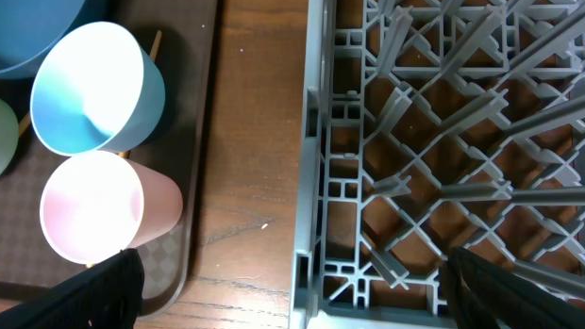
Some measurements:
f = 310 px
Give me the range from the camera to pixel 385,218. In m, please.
Approx. 0.261m

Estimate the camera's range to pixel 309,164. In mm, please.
Approx. 175mm

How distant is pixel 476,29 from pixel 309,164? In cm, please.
Approx. 14.1cm

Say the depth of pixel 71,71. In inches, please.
Approx. 11.0in

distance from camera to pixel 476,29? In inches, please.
Approx. 7.8in

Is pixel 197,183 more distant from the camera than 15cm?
Yep

